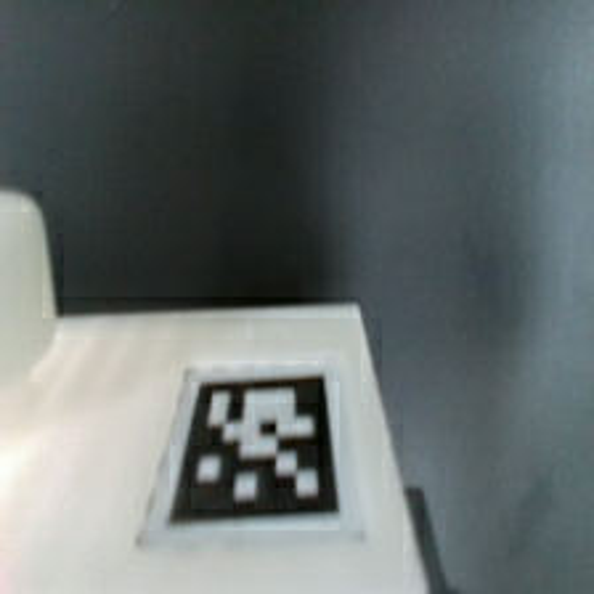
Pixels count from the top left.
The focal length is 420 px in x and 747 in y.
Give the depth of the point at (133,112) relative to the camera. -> 86 millimeters.
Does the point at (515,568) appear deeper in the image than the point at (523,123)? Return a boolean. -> True
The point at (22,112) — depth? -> 86 millimeters.
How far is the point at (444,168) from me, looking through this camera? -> 91 millimeters.
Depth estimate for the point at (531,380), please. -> 101 millimeters.
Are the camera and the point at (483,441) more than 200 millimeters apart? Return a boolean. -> False
